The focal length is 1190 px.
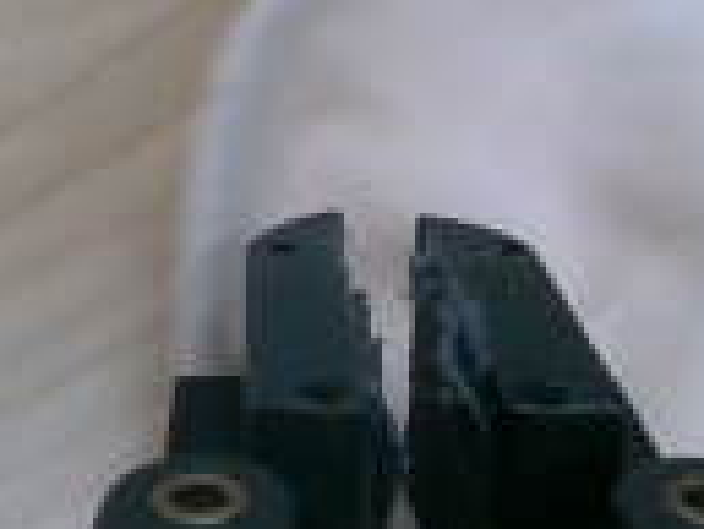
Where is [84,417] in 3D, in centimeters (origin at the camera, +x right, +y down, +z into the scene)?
(-2.5, 1.4, 11.0)

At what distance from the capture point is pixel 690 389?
111 millimetres

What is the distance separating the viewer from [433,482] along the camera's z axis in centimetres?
8.7

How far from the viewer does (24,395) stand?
0.361ft

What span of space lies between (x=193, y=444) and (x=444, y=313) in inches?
0.86

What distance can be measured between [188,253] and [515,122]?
0.038 metres

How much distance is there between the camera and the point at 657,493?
0.074 m

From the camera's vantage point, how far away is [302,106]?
4.85 inches

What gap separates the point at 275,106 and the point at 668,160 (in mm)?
42

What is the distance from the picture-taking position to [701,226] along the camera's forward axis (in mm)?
125

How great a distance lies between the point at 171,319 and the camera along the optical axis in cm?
11.7

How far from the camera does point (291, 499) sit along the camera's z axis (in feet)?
0.251

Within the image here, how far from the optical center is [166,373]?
11.4cm

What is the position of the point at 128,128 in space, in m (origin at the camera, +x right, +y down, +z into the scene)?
(-0.025, -0.015, 0.128)

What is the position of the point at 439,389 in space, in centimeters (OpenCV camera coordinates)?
(0.6, 0.9, 8.8)
